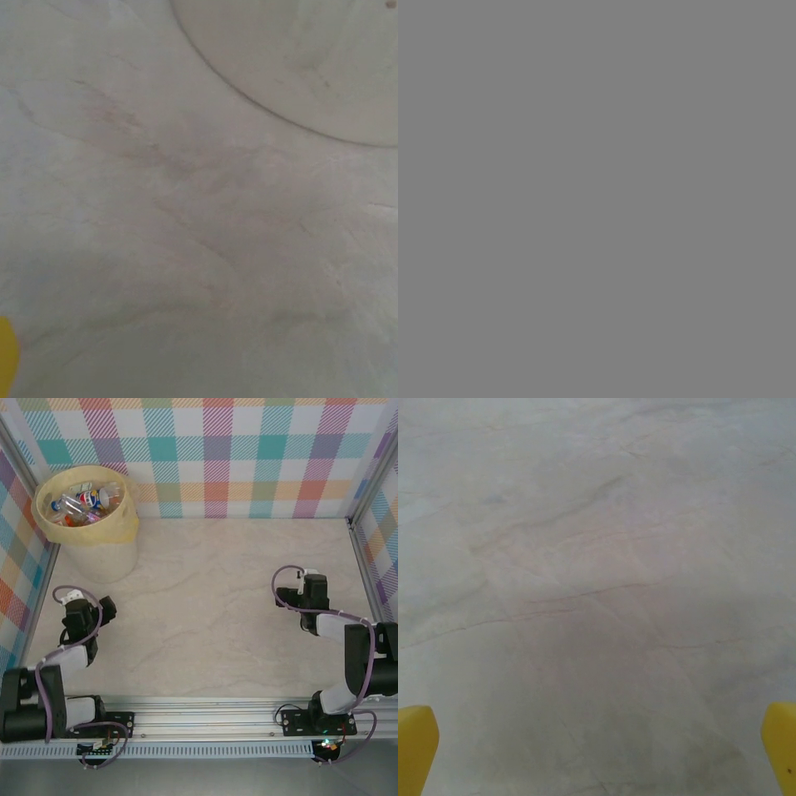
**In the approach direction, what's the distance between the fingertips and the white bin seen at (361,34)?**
~3.8 in.

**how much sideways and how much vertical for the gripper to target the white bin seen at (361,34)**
Right: 2.1 in; up: 2.1 in.

